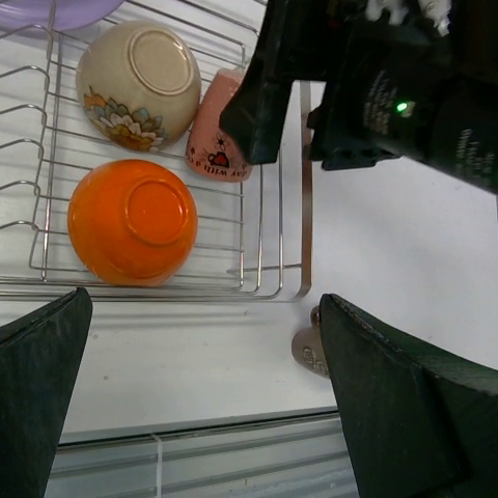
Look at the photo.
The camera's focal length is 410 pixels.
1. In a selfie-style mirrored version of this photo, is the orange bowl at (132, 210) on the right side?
yes
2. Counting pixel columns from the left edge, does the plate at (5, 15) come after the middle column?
no
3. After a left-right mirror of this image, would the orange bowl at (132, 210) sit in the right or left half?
right
